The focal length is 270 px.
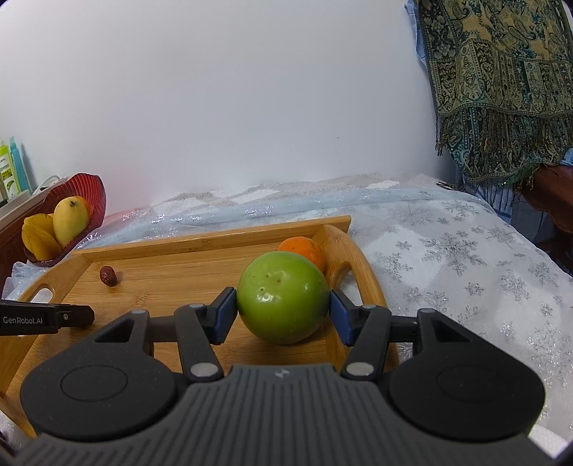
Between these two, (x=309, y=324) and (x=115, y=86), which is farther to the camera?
(x=115, y=86)

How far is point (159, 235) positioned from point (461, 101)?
0.56 metres

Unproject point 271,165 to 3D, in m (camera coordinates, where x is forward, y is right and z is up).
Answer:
(0.570, -0.026, 0.139)

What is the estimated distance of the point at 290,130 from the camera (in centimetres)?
53.5

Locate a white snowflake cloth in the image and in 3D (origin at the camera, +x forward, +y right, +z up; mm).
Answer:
[466,258], at (223, 184, -30)

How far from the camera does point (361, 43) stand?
440 mm

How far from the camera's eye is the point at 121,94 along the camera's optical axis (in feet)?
1.57

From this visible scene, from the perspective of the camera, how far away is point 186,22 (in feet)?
1.35

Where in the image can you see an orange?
(303, 249)

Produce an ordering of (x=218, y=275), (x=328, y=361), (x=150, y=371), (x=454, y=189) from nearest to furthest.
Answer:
1. (x=150, y=371)
2. (x=328, y=361)
3. (x=218, y=275)
4. (x=454, y=189)

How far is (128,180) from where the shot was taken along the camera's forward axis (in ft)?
1.90

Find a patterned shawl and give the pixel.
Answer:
[501,82]

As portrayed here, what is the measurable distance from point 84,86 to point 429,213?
0.78m

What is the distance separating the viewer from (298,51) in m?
0.45

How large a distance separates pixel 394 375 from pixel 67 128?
31.98 inches

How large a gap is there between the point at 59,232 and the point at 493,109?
2.615 ft

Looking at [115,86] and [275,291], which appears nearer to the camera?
[275,291]

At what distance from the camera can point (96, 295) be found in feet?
0.77

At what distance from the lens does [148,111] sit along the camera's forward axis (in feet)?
1.66

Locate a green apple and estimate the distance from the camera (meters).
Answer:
(283, 301), 0.121 meters

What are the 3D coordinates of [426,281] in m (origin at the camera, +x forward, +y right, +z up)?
(0.206, 0.124, -0.046)
